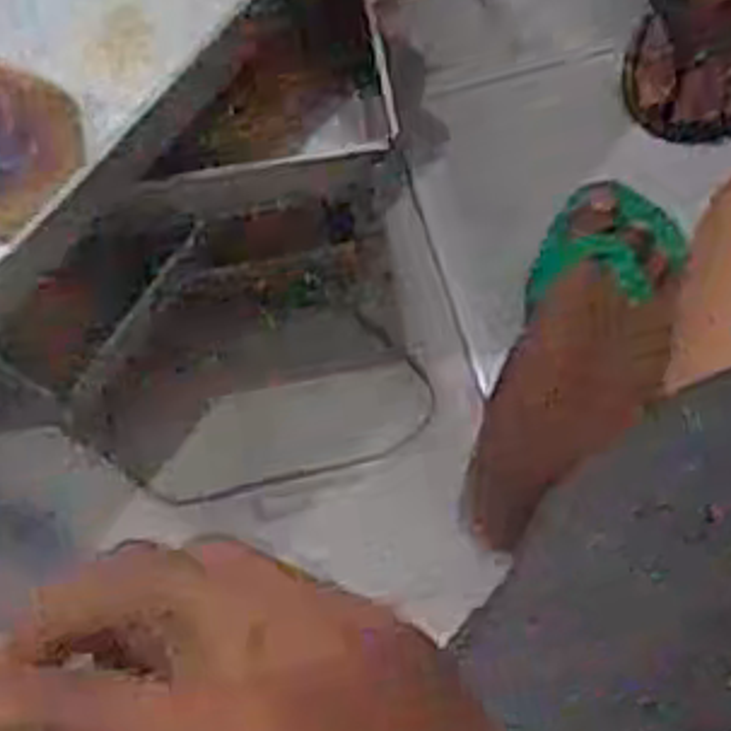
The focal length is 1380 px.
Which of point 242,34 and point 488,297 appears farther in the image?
point 488,297

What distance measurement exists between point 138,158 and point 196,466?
0.205 meters

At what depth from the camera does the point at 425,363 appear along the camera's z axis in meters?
0.952

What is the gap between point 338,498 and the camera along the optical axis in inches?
37.52

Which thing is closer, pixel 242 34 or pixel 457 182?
pixel 242 34

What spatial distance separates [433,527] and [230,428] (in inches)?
6.19

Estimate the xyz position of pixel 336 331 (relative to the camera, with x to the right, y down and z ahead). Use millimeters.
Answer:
(-20, -22, 935)

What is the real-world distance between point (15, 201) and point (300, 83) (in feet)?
0.736

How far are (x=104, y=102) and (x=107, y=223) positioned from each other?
126 mm

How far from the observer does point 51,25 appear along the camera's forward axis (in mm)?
783

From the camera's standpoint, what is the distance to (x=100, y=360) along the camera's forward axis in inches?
35.18

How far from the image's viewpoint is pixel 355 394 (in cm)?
94.6

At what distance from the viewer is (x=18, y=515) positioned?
0.910 metres

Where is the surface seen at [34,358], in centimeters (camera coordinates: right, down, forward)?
(-21.1, -0.5, 87.2)

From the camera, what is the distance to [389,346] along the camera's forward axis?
0.942m

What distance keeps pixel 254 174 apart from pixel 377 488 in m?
0.227

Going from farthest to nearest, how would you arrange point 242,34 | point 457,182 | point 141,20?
1. point 457,182
2. point 242,34
3. point 141,20

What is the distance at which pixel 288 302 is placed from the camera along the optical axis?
3.039 feet

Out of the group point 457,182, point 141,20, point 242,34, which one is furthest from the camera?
point 457,182

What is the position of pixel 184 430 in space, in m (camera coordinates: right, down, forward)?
(-0.122, 0.044, 0.921)

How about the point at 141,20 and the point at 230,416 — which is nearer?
the point at 141,20

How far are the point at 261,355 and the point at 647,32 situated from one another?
35.1cm

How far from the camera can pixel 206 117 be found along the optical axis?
884 millimetres
